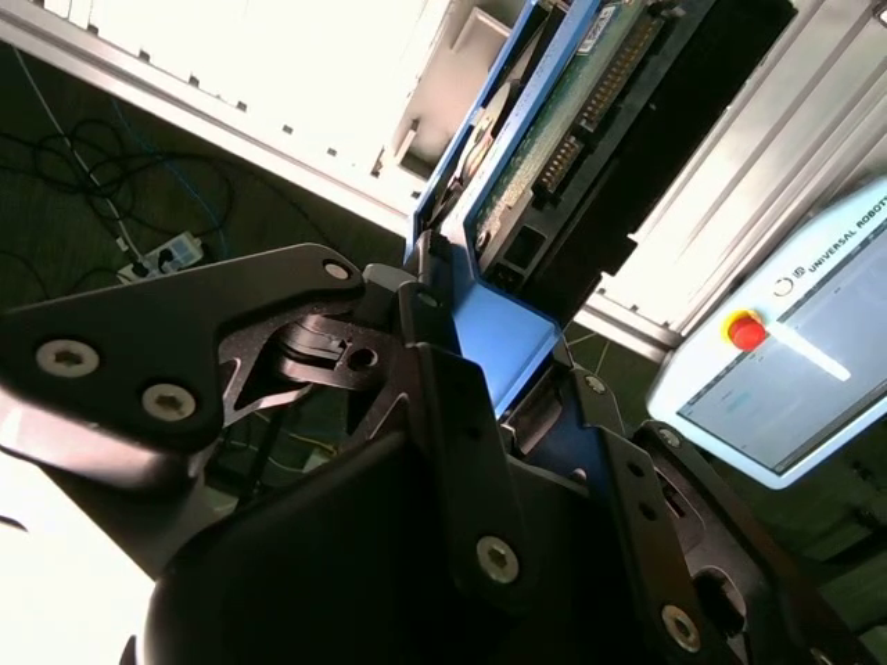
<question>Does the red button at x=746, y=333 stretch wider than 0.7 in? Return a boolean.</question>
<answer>True</answer>
